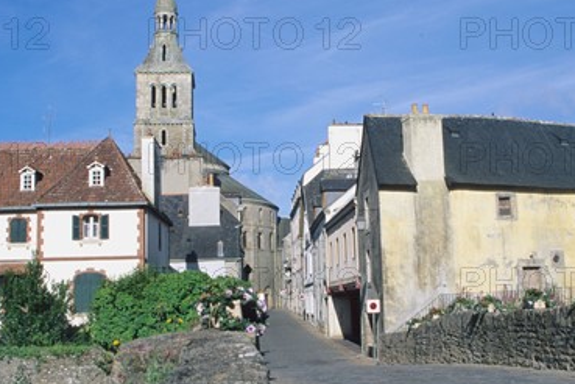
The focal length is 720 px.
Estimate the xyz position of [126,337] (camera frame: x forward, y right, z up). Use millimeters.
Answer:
(22195, -4925, -4477)

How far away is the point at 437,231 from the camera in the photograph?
2755 cm

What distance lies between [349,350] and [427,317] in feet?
29.8

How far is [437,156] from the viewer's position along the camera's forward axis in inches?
1117

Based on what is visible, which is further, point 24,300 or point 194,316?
point 24,300

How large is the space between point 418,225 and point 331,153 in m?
22.7

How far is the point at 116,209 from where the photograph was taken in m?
32.0

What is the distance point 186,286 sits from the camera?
2118 cm

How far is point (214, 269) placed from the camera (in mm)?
48192

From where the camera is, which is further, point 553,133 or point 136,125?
point 136,125

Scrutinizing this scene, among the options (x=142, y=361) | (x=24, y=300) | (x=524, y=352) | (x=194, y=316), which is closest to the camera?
(x=142, y=361)

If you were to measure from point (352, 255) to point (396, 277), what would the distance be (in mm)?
7023

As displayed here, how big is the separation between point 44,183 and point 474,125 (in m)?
19.9

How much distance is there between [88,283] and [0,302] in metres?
5.40

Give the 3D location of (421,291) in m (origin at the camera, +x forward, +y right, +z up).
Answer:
(27.30, 5.10, -3.77)

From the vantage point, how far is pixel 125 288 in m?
22.2

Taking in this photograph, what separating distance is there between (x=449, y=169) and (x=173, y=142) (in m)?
46.9

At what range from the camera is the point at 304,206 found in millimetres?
53975

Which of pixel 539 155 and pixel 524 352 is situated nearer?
pixel 524 352

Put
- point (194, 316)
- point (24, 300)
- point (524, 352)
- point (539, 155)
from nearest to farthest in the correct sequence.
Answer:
1. point (524, 352)
2. point (194, 316)
3. point (24, 300)
4. point (539, 155)

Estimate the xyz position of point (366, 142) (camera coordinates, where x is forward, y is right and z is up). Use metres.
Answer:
(29.63, 3.27, 2.02)

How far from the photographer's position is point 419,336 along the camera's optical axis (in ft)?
74.6

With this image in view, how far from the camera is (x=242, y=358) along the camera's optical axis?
373 inches
